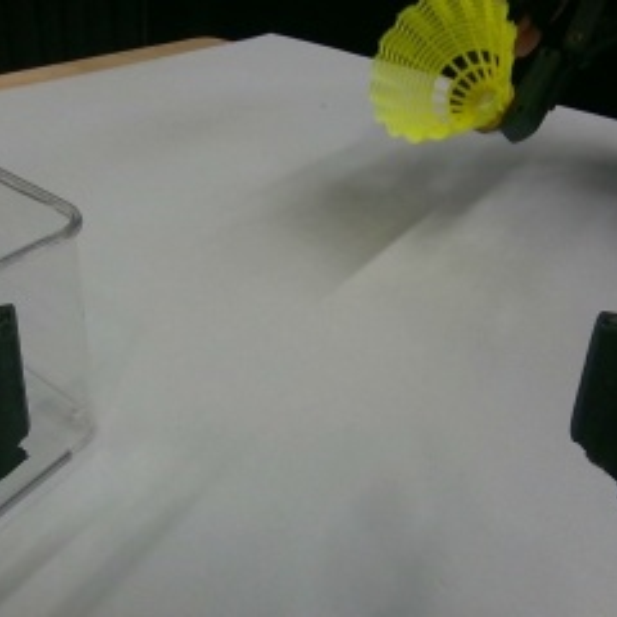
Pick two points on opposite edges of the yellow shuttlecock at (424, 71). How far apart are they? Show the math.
Physical size: about 5.8 cm
Edge pixels: (374, 71), (510, 71)
Size in pixels = 510 - 374 = 136 px
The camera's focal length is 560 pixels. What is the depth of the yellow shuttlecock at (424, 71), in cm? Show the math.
Depth = focal length * physical size / size in pixels = 560 * 5.8 / 136 = 23.9 cm
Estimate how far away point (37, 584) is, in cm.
14.3
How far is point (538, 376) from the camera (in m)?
0.227
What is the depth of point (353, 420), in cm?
19.9
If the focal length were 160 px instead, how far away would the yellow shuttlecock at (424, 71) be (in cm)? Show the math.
Depth = focal length * physical size / size in pixels = 160 * 5.8 / 136 = 6.8 cm
